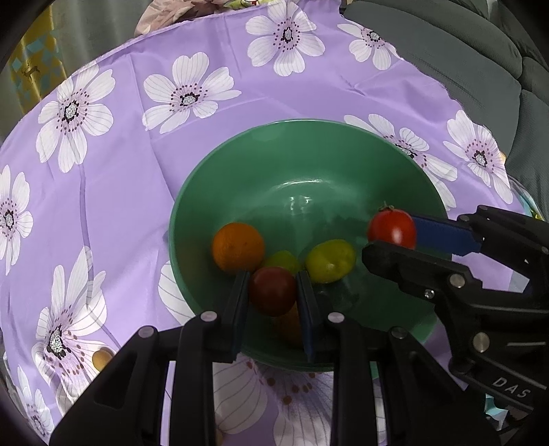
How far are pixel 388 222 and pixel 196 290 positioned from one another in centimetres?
11.3

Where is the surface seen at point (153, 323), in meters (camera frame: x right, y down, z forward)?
(-0.110, 0.089, 0.152)

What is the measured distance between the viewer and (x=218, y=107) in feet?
1.17

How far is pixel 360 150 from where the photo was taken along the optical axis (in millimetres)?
184

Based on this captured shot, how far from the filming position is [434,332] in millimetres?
135

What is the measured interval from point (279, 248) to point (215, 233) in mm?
60

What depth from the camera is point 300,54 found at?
435 mm

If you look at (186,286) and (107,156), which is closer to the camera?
(186,286)

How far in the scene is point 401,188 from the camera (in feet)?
0.55

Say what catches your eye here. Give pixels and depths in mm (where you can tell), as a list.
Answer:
- grey sofa (463, 58)
- yellow-green fruit (330, 261): 157 mm
- green bowl (309, 154): 206 mm
- orange fruit (237, 247): 159 mm
- cloth (120, 213): 228 mm
- bright red tomato (393, 230): 88 mm

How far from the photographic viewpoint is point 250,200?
208 mm

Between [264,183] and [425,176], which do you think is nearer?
[425,176]

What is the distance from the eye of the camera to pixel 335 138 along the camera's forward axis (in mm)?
189

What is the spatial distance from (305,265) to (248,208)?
80 millimetres

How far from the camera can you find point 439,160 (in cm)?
28.8

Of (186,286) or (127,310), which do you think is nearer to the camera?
(186,286)

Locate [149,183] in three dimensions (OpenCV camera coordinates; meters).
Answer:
(-0.172, -0.056, 0.246)

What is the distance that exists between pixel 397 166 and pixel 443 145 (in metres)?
0.33
